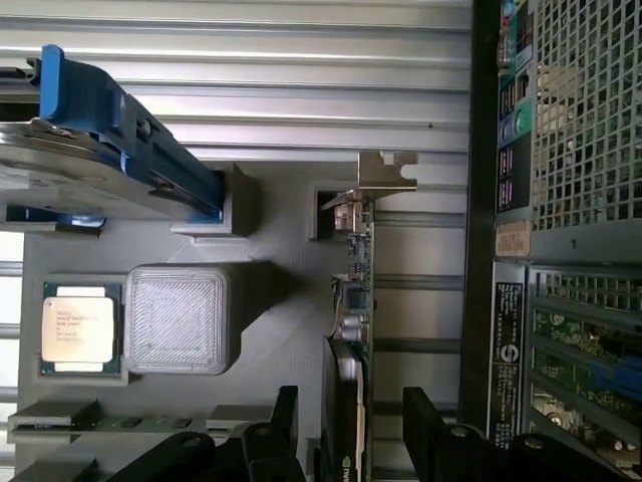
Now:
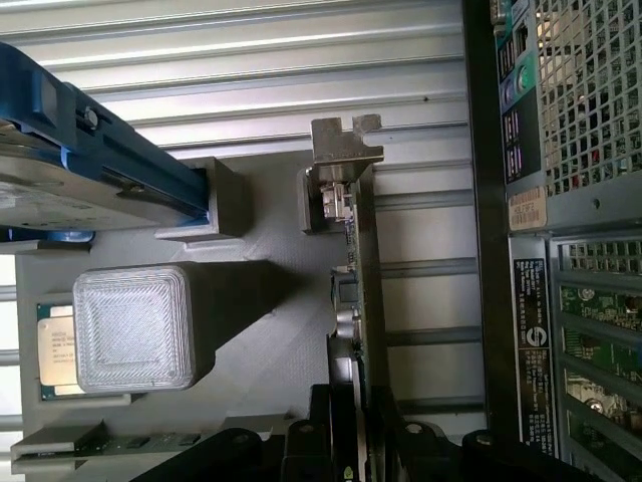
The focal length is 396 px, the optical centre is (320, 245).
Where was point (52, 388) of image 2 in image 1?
[52, 364]
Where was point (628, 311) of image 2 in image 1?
[591, 337]
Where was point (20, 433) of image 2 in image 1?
[14, 405]
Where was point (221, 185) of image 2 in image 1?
[236, 188]
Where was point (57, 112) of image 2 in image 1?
[125, 125]
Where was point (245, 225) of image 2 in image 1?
[252, 226]
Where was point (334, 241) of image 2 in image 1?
[336, 249]
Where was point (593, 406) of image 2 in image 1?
[553, 419]
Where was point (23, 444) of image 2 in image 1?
[21, 415]
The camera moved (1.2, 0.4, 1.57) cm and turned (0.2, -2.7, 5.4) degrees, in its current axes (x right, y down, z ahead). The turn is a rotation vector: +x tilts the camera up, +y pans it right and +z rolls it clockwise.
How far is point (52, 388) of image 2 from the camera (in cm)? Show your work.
Match in image 1: (52, 364)
Lens distortion: small
With the camera's turn undone = (52, 364) rotated by (-0.2, 2.7, -5.4) degrees = (90, 385)
Shift in x = 90 − 52 = 38 px
Pixels from centre = 90 − 320 = -230 px
Depth = (focal length × move right − pixels from centre × move ahead) / shift = (396 × 1.2 − (-230) × 1.57) / 38 = (475.2 − (-361.1)) / 38 = 836.3 / 38 = 22.0 cm
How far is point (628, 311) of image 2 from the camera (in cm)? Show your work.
Match in image 1: (591, 337)
Lens distortion: small
With the camera's turn undone = (591, 337) rotated by (-0.2, 2.7, -5.4) degrees = (627, 314)
Shift in y = 314 − 311 = 3 px, too small to triangulate
Estimated depth ≈ 20.0 cm
